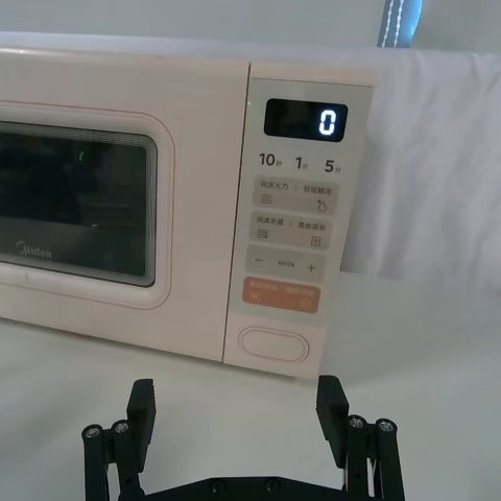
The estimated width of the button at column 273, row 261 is two centimetres.
